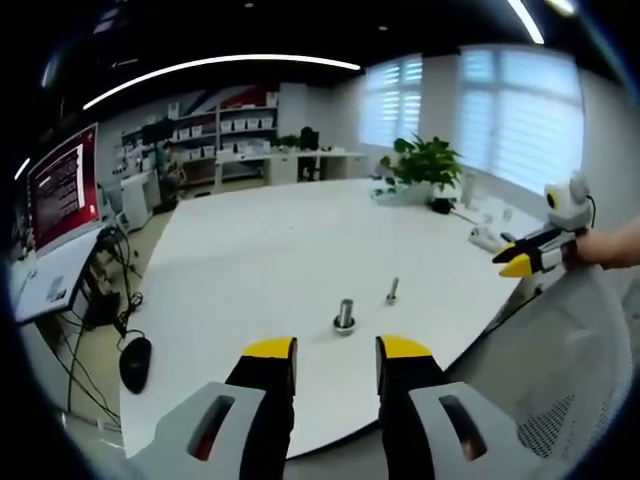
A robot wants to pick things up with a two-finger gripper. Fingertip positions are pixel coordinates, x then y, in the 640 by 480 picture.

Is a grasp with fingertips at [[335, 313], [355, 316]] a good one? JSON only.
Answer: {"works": true}

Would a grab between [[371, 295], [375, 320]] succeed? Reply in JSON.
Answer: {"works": false, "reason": "misses"}

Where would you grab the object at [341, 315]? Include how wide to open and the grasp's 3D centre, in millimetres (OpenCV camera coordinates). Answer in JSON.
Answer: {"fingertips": [[333, 313], [357, 317]], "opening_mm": 40, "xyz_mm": [19, 116, 330]}

